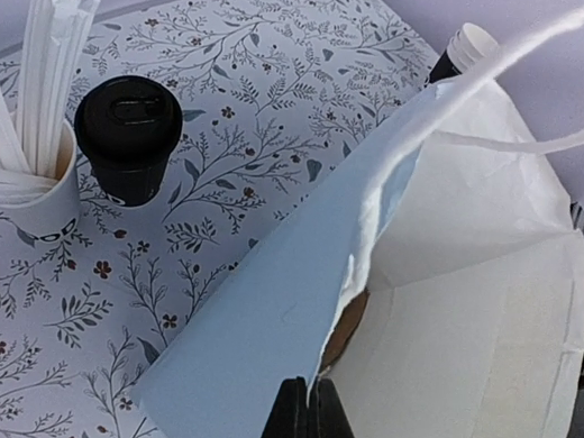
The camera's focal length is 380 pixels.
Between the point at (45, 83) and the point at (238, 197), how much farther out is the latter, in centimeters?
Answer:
20.7 centimeters.
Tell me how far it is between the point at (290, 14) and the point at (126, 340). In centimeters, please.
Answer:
Roughly 54.5 centimeters in a straight line.
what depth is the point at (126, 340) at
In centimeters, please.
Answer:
Somewhere near 31.0 centimeters.
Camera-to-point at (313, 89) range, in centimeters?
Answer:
Roughly 51.5 centimeters.
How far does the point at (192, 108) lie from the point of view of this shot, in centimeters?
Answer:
Close to 43.4 centimeters.
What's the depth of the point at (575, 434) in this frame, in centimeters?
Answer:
Somewhere near 42.2 centimeters.
